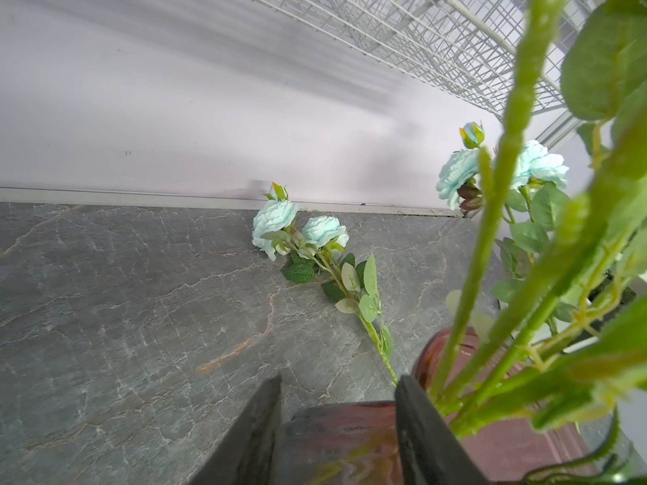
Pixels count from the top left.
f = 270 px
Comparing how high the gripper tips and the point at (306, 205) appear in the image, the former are lower.
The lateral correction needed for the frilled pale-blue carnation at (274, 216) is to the left.
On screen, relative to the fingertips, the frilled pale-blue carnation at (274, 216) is higher.
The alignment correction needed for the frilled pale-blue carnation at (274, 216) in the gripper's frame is 6.9 centimeters left and 3.7 centimeters down.
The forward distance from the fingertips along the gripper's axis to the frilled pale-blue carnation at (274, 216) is 24.2 centimeters.
